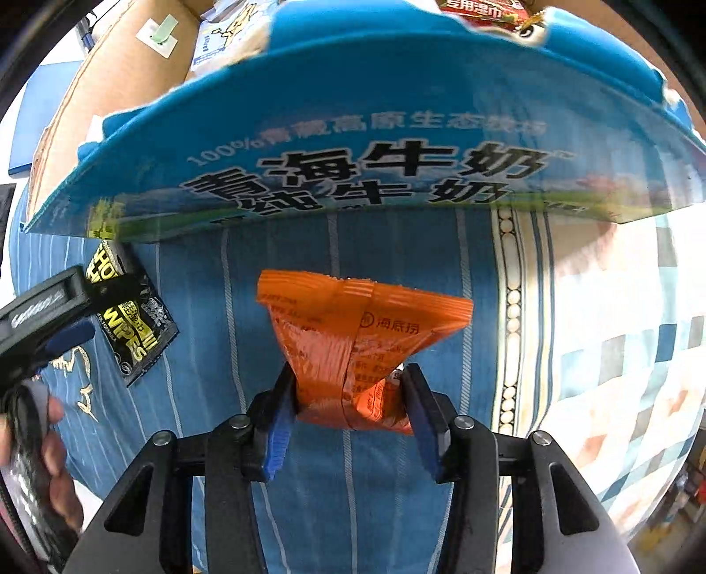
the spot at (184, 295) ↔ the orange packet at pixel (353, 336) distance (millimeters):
128
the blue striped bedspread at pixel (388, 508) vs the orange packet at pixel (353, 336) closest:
orange packet
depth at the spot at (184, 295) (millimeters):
152
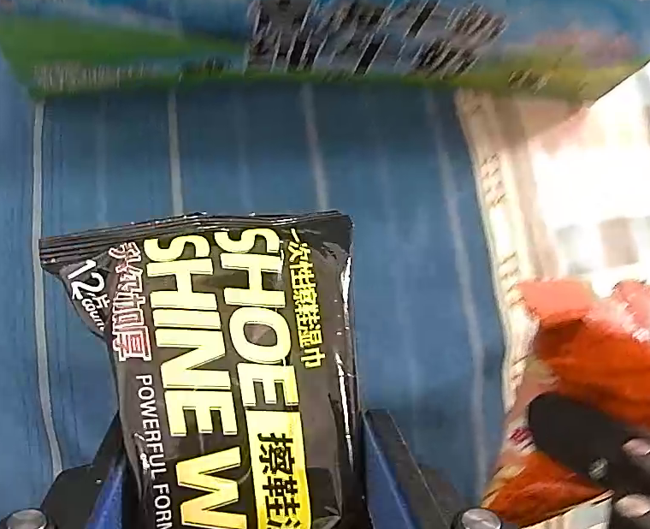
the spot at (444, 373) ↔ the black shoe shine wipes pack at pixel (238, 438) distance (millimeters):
189
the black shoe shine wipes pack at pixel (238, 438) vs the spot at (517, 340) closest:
black shoe shine wipes pack at pixel (238, 438)
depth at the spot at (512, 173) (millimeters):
295
